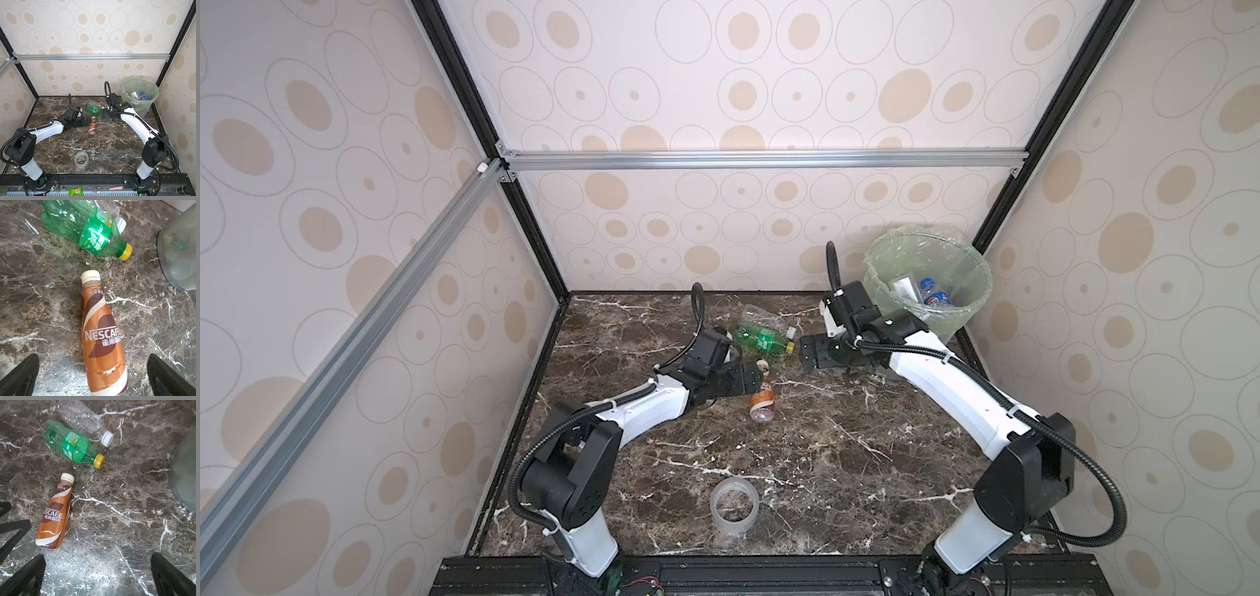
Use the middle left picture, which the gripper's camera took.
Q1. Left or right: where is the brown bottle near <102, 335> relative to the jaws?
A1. right

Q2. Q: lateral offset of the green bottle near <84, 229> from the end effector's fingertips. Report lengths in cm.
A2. left: 0.9 cm

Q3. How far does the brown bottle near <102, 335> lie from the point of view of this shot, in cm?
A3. about 14.6 cm

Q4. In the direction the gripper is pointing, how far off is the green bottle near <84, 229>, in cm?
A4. about 12.5 cm

